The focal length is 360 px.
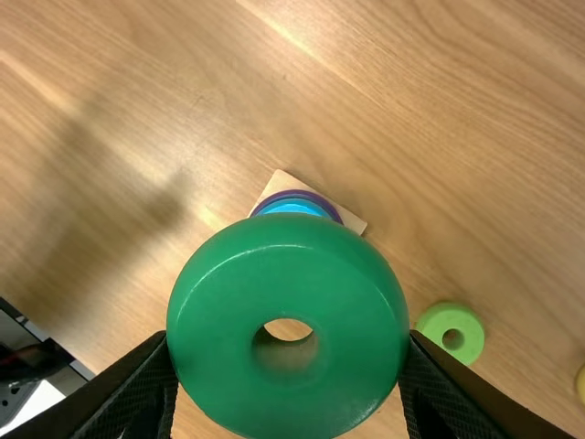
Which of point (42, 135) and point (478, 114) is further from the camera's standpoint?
point (42, 135)

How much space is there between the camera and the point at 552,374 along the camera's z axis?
292mm

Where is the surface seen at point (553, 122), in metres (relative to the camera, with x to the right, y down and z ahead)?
(0.215, -0.080, 0.283)

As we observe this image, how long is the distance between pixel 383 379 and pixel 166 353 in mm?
55

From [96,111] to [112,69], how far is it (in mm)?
39

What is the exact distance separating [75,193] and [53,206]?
0.079 feet

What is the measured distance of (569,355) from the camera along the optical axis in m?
0.290

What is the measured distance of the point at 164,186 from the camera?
309 millimetres

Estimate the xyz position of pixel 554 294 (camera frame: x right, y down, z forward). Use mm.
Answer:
(221, 61, 289)

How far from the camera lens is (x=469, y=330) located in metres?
0.276

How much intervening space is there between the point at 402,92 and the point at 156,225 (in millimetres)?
237

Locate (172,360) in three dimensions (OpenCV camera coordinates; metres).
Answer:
(-0.028, 0.034, 0.086)

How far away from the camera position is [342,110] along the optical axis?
29.5 centimetres

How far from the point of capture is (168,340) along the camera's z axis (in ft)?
0.280

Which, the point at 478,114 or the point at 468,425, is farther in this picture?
the point at 478,114

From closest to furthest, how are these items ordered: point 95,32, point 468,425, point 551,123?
point 468,425, point 551,123, point 95,32

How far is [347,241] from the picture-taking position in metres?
0.082

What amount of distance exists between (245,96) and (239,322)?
255 millimetres

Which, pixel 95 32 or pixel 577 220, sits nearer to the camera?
pixel 577 220

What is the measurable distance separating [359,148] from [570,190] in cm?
17.4

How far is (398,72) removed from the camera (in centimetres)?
29.0

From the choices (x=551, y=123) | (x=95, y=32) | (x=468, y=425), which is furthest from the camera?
(x=95, y=32)

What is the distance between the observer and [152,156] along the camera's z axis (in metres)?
0.308
